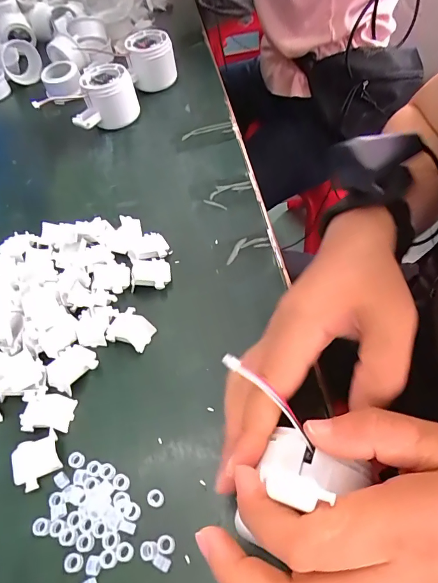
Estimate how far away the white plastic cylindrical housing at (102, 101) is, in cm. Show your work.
Edge pixels: (72, 117), (138, 117)
Physical span ≈ 7.6 cm
Span in pixels = 138 - 72 = 66 px
Focal length ≈ 400 px
Depth = focal length * physical span / span in pixels = 400 * 7.6 / 66 = 46.1 cm
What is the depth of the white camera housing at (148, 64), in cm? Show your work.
Edge pixels: (145, 28), (157, 92)
Physical span ≈ 8.2 cm
Span in pixels = sqrt((157 - 145)^2 + (92 - 28)^2) = 65 px
Depth = focal length * physical span / span in pixels = 400 * 8.2 / 65 = 50.5 cm
